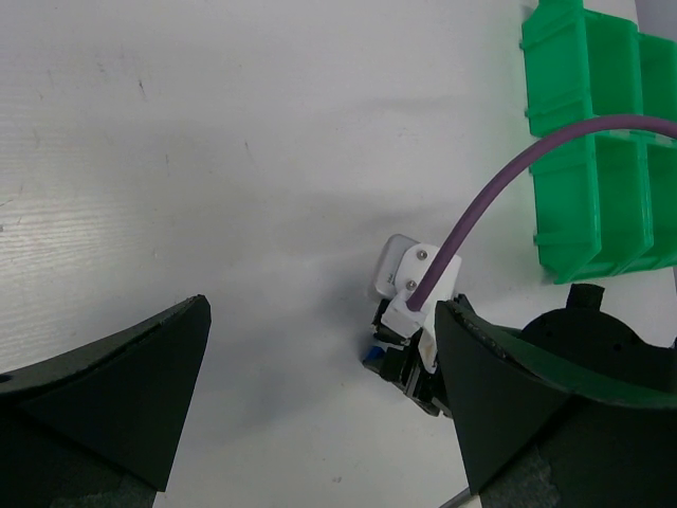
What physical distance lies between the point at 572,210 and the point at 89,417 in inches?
20.56

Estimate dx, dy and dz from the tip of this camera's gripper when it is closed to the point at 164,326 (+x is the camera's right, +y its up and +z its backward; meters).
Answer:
(-0.041, -0.001, 0.037)

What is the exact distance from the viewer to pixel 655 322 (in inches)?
26.70

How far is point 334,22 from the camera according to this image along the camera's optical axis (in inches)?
15.15

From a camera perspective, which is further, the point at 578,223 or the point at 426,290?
the point at 578,223

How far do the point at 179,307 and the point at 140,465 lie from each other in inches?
1.82

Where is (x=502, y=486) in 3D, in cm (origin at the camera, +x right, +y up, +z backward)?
(3.7, -5.1, -9.1)

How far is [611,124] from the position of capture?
0.647 ft

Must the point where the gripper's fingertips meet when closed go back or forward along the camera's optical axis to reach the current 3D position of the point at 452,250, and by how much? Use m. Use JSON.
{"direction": "forward", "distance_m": 0.057}

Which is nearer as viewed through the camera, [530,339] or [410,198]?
[530,339]

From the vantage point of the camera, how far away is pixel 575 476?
0.065m

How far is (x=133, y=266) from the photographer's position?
0.292m

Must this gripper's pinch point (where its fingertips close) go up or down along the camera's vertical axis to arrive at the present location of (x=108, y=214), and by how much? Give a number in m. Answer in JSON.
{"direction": "up", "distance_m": 0.047}

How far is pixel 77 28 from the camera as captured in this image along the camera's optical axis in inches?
11.03

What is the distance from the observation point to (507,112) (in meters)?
0.506

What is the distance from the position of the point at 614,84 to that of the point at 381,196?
0.378 m

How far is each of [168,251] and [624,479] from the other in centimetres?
29.9

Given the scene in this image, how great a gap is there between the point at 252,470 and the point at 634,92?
60.6 cm

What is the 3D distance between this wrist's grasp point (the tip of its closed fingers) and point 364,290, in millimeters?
243

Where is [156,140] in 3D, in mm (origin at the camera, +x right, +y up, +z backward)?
(-133, 86, -303)

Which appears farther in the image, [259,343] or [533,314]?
[533,314]

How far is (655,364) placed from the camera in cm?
16.4

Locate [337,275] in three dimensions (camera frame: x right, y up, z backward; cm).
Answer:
(0.1, -1.7, -37.6)

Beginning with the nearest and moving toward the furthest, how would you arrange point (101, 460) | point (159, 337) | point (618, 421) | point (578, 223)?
point (618, 421)
point (101, 460)
point (159, 337)
point (578, 223)

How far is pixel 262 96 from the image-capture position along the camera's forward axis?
0.346 metres

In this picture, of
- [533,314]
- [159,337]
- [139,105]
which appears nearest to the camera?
[159,337]

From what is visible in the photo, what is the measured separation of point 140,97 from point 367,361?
28.6 centimetres
